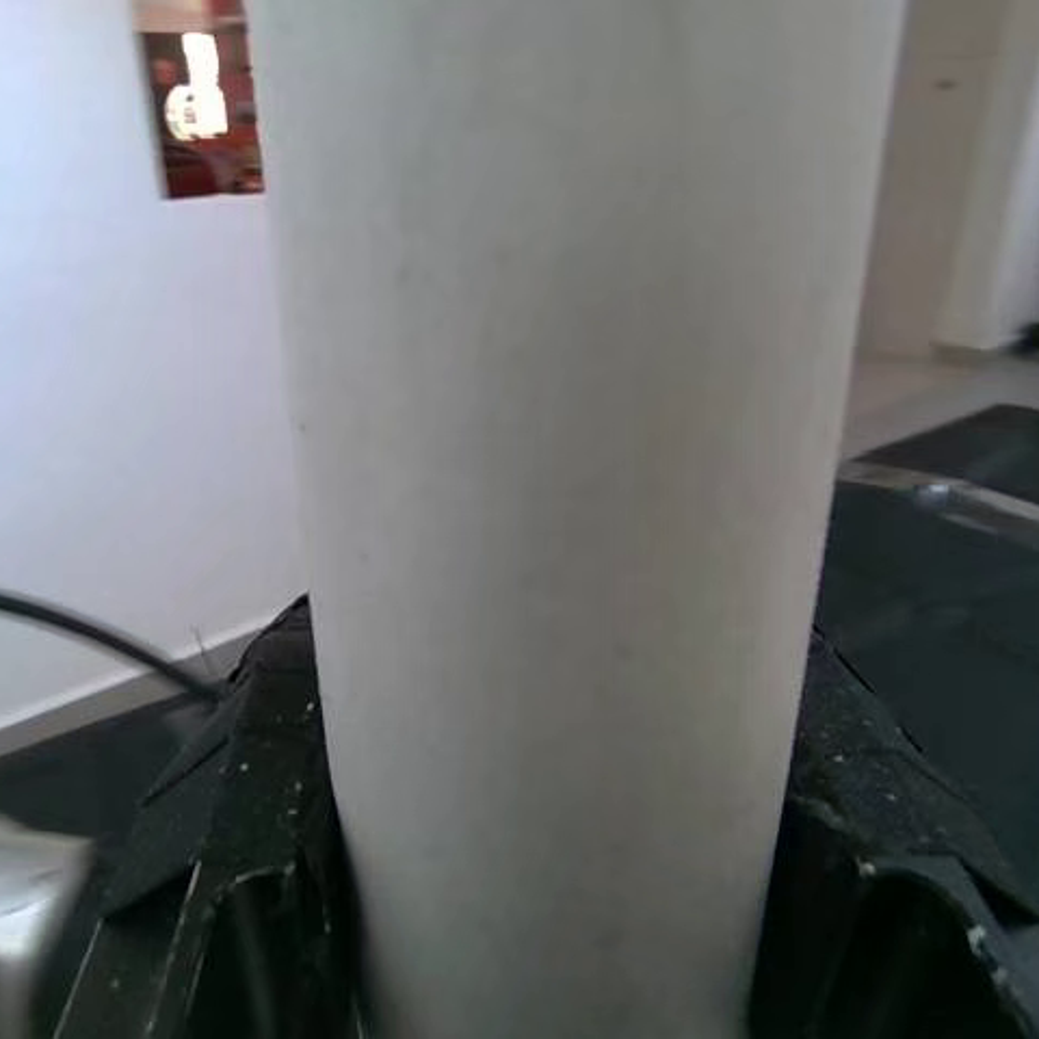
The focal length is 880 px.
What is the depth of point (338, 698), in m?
0.059
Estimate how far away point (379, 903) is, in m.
0.062
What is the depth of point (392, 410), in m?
0.052
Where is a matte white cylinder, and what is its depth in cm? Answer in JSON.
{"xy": [570, 226], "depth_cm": 4.6}
